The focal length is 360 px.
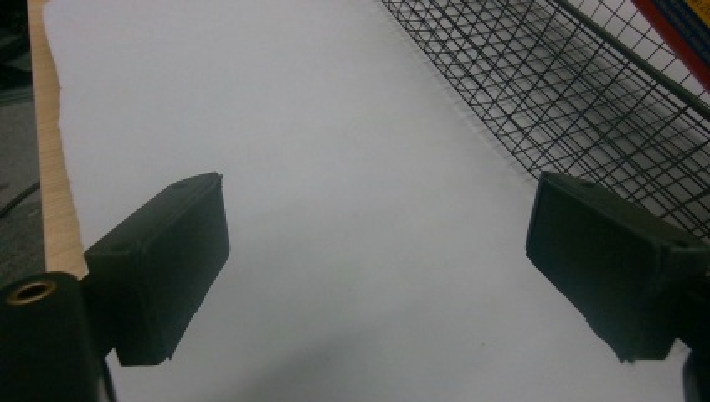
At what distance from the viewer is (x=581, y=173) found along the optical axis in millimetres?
212

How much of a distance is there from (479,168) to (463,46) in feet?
0.373

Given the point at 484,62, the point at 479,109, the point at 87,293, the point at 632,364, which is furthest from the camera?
the point at 484,62

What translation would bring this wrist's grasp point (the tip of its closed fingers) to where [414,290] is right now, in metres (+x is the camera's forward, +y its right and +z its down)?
(0.049, 0.021, 0.043)

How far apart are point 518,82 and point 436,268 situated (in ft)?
0.531

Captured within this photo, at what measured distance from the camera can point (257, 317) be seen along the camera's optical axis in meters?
0.142

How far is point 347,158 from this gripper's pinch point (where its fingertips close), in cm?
8.8

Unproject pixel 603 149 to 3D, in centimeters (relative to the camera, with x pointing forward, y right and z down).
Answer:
(22.3, 15.3, -3.2)

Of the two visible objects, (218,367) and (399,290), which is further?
(399,290)

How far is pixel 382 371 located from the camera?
13.8 centimetres

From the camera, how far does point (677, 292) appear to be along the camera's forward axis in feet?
0.214

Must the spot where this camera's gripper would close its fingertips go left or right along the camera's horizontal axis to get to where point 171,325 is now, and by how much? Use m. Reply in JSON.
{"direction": "left", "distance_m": 0.041}

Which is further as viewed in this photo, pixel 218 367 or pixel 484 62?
pixel 484 62

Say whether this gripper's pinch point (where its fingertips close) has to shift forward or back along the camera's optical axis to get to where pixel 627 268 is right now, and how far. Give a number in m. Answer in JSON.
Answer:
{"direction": "back", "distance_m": 0.037}

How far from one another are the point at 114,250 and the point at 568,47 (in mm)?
335

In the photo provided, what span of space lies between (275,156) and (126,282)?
130 millimetres

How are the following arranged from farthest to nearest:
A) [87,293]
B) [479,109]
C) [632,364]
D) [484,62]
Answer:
[484,62]
[479,109]
[632,364]
[87,293]

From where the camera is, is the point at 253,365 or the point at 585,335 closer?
the point at 253,365

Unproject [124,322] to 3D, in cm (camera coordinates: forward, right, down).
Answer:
(6.5, -4.2, 2.2)

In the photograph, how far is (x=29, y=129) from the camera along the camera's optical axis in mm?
992

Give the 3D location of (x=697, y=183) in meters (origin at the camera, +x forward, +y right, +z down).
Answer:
(0.218, 0.207, -0.011)

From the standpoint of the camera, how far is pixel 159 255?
0.067 m

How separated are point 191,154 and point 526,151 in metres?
0.186

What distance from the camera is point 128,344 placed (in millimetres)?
66

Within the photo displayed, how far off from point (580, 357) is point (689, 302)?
104 millimetres

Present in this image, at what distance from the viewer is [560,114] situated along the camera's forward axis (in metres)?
0.238

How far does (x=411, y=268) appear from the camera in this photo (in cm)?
16.3
